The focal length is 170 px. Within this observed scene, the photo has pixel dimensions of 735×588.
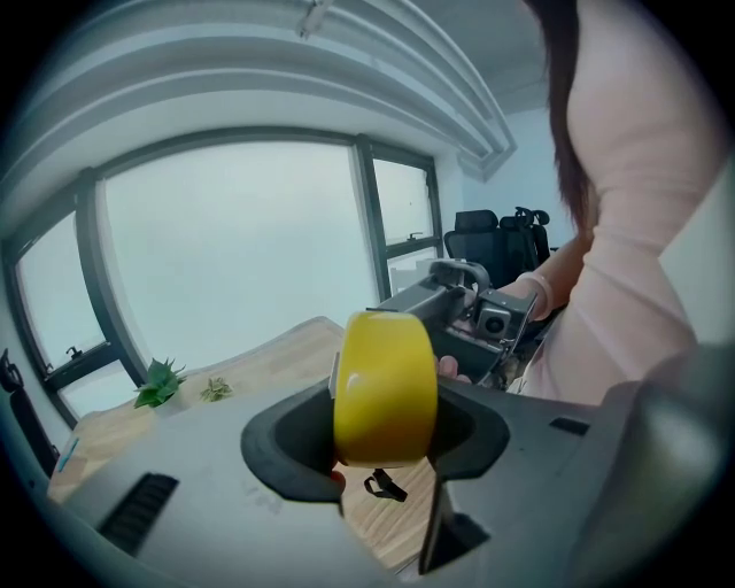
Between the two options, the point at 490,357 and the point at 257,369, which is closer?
the point at 490,357

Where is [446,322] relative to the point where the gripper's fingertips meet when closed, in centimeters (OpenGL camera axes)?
(7.1, 2.2, -6.3)

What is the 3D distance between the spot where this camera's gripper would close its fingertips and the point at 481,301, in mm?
120

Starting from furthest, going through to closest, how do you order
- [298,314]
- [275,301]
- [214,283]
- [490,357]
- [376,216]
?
[376,216], [298,314], [275,301], [214,283], [490,357]

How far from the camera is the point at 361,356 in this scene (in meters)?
0.071

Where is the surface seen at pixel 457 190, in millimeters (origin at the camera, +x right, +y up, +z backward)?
(829, 991, -1428)

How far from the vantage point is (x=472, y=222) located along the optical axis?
1.188m

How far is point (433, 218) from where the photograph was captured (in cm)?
163.5

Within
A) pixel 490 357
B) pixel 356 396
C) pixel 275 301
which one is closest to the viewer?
pixel 356 396

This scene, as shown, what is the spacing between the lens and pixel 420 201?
4.988 feet

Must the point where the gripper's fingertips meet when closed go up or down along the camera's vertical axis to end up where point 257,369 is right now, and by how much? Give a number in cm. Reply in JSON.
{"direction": "down", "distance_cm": 18.8}

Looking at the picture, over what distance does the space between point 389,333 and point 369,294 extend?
4.247 feet

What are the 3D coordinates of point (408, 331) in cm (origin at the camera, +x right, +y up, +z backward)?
(1.8, -1.9, -8.1)

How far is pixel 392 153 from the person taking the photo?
116.9 centimetres

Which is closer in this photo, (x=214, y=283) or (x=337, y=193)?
(x=214, y=283)

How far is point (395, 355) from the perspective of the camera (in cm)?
7.1

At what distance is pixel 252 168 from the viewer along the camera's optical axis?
0.711m

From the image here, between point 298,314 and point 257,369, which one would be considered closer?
point 257,369

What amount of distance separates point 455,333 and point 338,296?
3.575 ft

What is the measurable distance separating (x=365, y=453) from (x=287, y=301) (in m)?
1.063

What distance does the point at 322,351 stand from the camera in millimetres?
518

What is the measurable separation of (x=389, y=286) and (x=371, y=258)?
26.9 cm

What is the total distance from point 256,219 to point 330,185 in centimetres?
51.4

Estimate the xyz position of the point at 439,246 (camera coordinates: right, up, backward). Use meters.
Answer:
(0.721, 0.494, -1.744)

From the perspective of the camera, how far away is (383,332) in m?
0.081

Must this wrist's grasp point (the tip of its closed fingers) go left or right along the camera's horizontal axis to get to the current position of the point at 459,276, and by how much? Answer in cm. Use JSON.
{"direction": "right", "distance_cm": 8.8}

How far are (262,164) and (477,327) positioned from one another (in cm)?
118.6
